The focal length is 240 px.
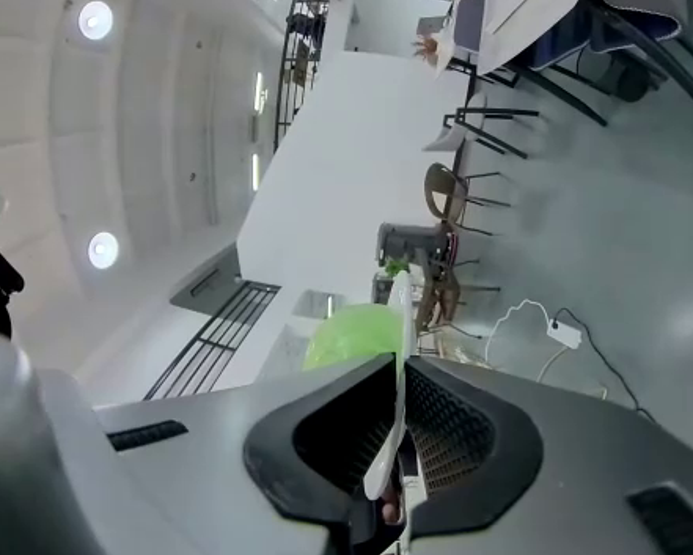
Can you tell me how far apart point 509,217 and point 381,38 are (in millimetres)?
5420

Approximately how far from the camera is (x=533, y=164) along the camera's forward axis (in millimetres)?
1194

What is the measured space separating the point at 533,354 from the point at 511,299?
46.2 cm

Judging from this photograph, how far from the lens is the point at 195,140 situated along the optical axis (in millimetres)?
5108

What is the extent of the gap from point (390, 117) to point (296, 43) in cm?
338.9

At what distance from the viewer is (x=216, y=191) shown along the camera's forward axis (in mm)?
6314

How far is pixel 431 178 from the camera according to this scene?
1.996 m

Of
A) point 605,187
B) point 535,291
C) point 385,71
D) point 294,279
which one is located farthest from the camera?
point 294,279

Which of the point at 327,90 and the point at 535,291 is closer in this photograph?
the point at 535,291

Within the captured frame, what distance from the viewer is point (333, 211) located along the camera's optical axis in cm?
356.8

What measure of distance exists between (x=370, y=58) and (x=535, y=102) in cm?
246.5

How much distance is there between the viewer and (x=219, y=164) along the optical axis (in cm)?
606.6

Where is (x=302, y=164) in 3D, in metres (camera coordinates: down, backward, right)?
(-1.649, -3.316, -0.705)

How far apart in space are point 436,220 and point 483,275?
1583 millimetres

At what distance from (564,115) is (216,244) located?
22.554ft

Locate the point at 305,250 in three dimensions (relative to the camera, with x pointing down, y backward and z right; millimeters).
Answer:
(-438, -4024, -691)

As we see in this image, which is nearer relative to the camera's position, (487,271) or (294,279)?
(487,271)

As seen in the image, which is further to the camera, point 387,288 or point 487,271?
point 387,288

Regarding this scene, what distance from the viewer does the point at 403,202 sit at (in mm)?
3247

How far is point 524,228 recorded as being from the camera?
1344 millimetres

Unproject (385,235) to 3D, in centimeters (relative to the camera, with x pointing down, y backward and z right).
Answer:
(-55.7, -306.3, 51.0)

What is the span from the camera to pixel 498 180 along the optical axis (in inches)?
68.69

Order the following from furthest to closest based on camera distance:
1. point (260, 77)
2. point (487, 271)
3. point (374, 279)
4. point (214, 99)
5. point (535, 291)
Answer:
point (260, 77)
point (214, 99)
point (374, 279)
point (487, 271)
point (535, 291)
